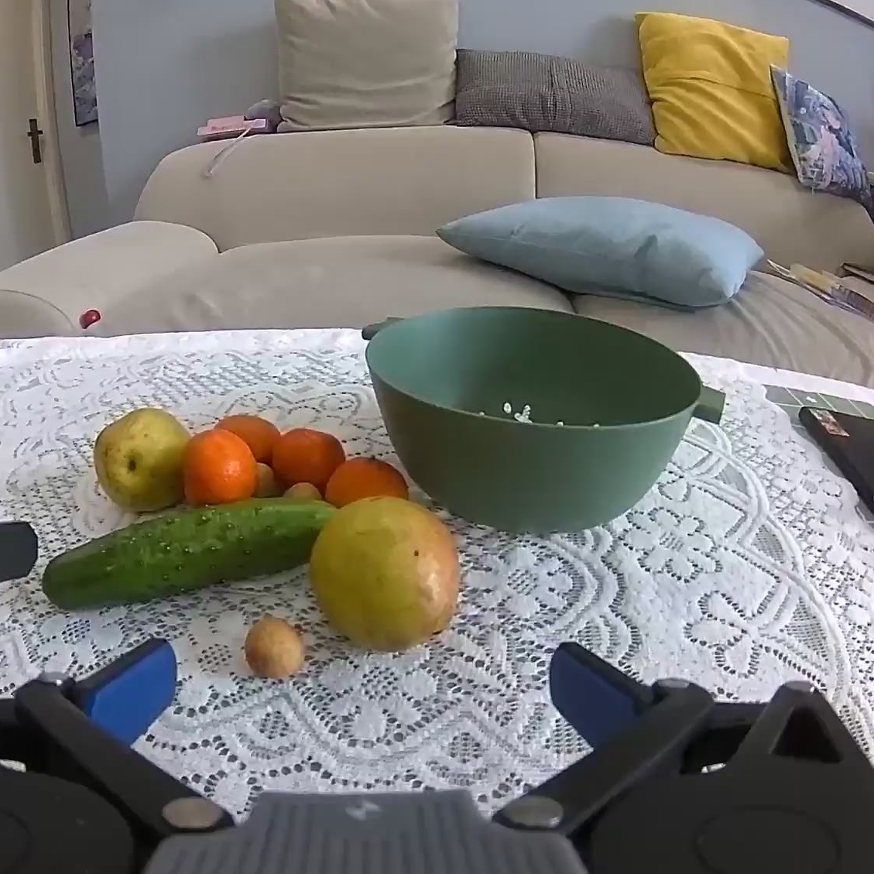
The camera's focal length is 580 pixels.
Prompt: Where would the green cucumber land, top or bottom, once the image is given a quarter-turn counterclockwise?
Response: bottom

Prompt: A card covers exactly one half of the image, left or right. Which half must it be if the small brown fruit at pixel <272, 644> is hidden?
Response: left

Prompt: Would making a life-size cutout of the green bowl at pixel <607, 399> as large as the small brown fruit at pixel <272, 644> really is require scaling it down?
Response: yes

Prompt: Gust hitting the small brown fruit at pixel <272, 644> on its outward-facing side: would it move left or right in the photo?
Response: right

